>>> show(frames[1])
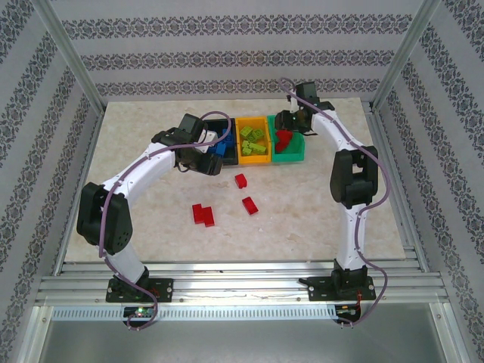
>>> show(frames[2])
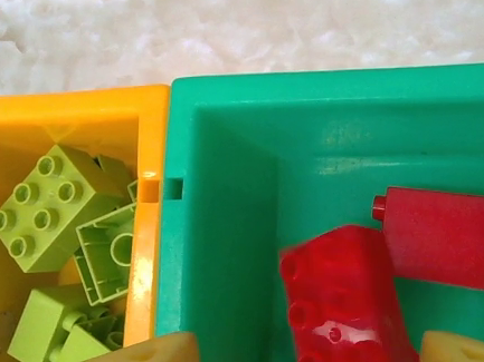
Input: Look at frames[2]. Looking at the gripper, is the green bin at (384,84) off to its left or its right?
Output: right
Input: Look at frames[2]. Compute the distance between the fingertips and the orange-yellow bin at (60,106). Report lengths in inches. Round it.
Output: 5 inches
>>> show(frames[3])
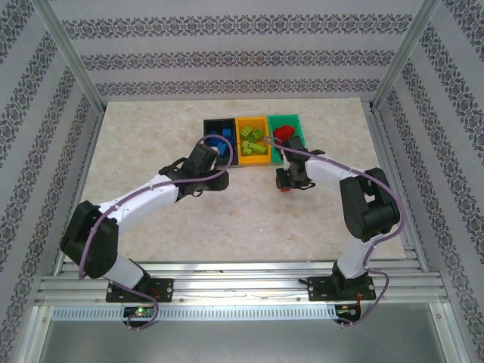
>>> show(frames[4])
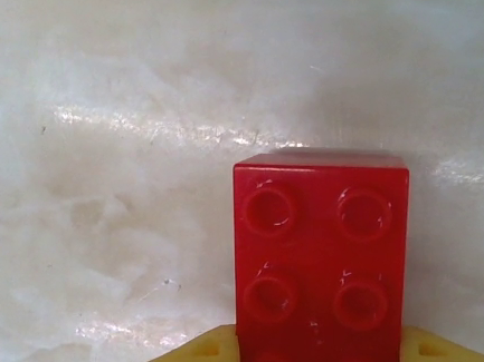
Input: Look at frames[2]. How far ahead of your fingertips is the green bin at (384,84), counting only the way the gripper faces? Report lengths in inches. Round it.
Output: 2 inches
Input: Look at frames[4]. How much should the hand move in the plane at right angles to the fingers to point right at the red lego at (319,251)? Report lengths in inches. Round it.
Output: 0 inches to the right, 1 inch up
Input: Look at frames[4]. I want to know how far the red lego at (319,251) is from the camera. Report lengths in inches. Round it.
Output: 3 inches
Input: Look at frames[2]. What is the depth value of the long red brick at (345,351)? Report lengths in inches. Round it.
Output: 5 inches
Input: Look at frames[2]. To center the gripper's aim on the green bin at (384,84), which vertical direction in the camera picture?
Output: up
